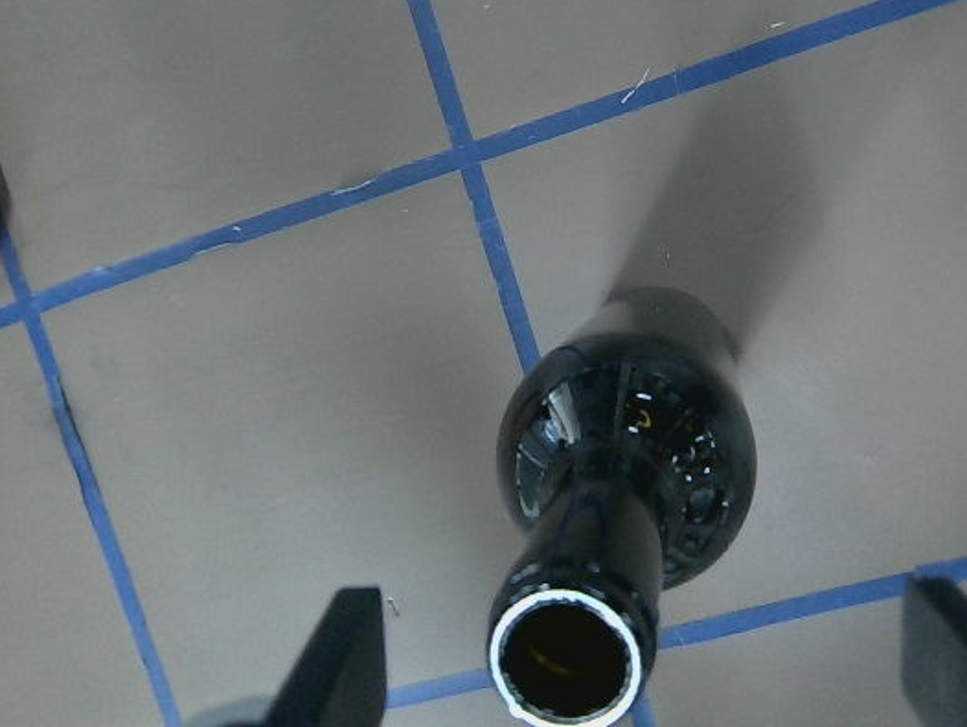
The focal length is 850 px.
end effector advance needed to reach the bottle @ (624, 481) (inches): 2.0
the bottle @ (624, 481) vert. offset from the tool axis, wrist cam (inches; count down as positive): -0.2
